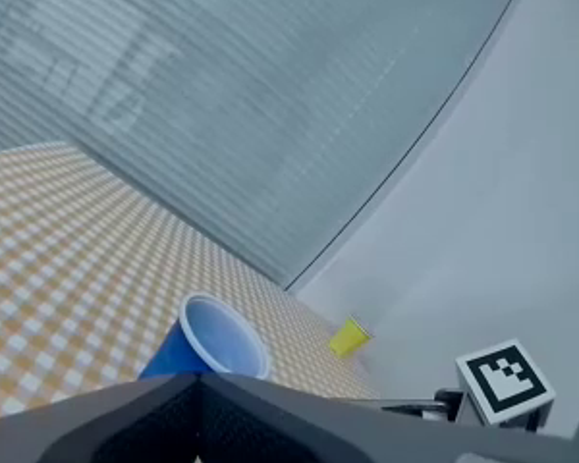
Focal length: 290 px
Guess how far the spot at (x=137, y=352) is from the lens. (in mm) 199 millimeters, roughly.
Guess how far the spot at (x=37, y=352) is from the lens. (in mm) 125 millimeters, roughly.
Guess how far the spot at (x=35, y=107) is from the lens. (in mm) 416 millimeters, roughly.
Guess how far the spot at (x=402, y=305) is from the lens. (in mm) 774 millimeters, roughly.
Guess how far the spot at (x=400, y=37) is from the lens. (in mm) 613 millimeters, roughly.
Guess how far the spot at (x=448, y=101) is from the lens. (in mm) 685 millimeters, roughly.
